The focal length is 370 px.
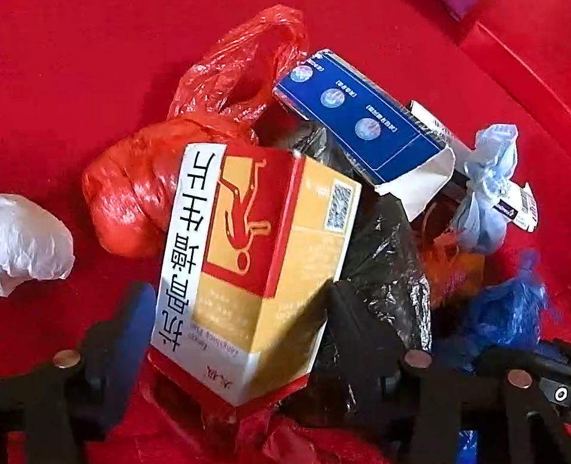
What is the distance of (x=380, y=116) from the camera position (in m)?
0.14

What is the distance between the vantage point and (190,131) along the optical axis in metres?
0.12

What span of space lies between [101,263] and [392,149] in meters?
0.12

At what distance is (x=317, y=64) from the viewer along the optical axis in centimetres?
14.7

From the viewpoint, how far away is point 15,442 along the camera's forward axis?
0.314 ft

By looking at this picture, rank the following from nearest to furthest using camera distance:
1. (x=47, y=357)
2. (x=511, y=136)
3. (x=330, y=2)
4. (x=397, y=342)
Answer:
(x=397, y=342), (x=47, y=357), (x=511, y=136), (x=330, y=2)

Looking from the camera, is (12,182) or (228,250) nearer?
(228,250)

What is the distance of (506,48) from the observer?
30.3 centimetres

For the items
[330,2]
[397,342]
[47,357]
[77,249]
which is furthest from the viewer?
[330,2]

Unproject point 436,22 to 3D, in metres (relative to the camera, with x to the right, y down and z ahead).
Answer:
(0.177, -0.224, 0.336)

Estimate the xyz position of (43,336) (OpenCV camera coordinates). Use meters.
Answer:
(-0.091, 0.043, 0.116)

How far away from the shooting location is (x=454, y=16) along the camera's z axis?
0.39m

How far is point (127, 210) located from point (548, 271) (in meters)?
0.26

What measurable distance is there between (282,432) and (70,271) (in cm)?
10.4

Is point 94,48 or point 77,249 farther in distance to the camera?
point 94,48

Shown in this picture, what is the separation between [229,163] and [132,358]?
0.06 meters

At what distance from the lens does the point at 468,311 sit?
15.8cm

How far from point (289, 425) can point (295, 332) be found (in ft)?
0.16

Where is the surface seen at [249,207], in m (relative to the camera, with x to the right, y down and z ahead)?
(-0.009, -0.006, 0.092)

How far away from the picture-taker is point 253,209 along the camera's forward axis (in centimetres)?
9.1

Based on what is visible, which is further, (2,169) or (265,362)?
(2,169)

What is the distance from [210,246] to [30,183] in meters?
0.10

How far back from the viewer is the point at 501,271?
20.0 centimetres
